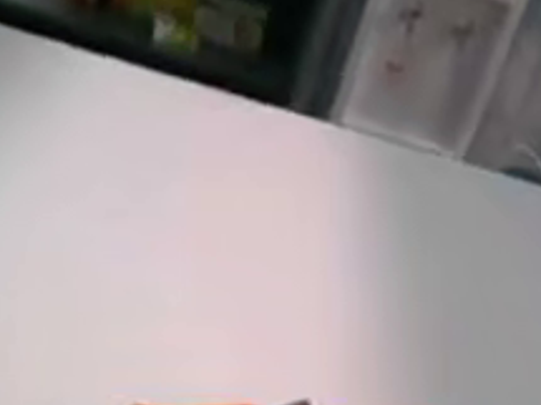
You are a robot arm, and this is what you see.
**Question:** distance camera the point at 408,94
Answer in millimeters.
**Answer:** 1654

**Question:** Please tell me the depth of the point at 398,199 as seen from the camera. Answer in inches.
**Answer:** 22.9

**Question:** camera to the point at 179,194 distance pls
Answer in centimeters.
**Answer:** 50.2

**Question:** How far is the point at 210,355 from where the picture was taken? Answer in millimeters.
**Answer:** 383

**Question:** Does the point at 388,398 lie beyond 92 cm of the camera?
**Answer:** nope

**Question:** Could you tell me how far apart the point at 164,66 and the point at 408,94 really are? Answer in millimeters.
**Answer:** 481

